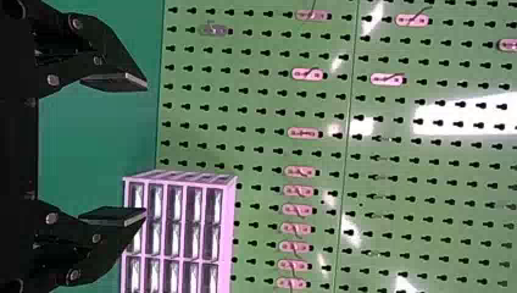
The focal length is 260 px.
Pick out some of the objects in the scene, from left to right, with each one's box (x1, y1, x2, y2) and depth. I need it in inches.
1. pink storage rack: [121, 170, 237, 293]; 21.7 in
2. green metal pegboard: [157, 0, 517, 293]; 26.2 in
3. pink pegboard hook: [278, 259, 310, 272]; 27.3 in
4. pink pegboard hook: [279, 241, 311, 254]; 27.2 in
5. pink pegboard hook: [280, 222, 312, 238]; 27.0 in
6. pink pegboard hook: [282, 204, 313, 217]; 27.1 in
7. pink pegboard hook: [283, 186, 316, 198]; 27.2 in
8. pink pegboard hook: [284, 166, 317, 178]; 26.8 in
9. pink pegboard hook: [288, 127, 323, 139]; 26.8 in
10. pink pegboard hook: [291, 68, 324, 82]; 26.2 in
11. pink pegboard hook: [296, 10, 330, 22]; 26.2 in
12. pink pegboard hook: [371, 73, 405, 87]; 25.9 in
13. pink pegboard hook: [395, 15, 429, 28]; 25.6 in

